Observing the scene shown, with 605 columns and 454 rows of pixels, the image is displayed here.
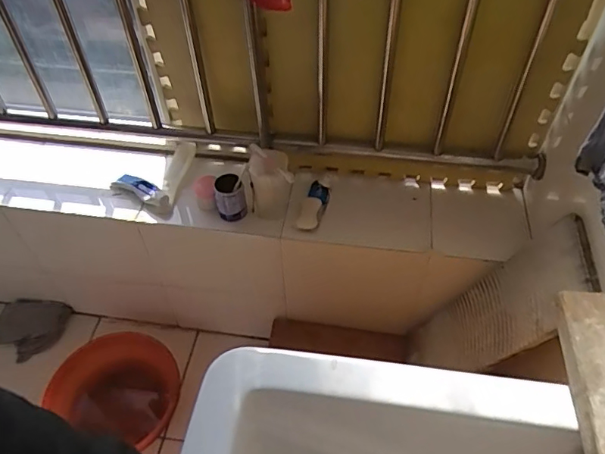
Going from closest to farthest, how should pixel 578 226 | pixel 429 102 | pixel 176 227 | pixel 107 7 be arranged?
pixel 578 226
pixel 429 102
pixel 176 227
pixel 107 7

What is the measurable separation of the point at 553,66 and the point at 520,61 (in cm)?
5.7

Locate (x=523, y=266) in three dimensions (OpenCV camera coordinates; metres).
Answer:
(0.414, 0.073, 0.920)

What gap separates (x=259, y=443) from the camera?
0.579 meters

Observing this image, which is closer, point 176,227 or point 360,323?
point 176,227

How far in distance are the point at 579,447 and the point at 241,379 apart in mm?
350

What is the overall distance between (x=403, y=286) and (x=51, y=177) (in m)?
0.905

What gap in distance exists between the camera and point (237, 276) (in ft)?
4.055

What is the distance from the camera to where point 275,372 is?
533mm

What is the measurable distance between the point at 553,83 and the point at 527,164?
196 mm

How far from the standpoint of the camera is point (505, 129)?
3.277 feet

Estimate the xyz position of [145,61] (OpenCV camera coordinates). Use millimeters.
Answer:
(-366, -386, 1144)

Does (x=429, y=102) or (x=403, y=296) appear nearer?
(x=429, y=102)

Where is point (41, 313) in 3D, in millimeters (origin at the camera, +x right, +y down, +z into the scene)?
(-774, 254, 1492)

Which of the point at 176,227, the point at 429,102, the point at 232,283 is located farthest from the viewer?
the point at 232,283

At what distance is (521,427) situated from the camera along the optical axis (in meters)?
0.503

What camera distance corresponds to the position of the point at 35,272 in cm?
131.5

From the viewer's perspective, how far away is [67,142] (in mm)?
1252

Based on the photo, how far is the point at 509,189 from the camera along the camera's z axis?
45.50 inches

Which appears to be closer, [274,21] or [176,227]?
[274,21]

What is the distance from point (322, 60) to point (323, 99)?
9.5 centimetres

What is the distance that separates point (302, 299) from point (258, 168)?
43.1cm

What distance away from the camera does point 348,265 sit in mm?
1149
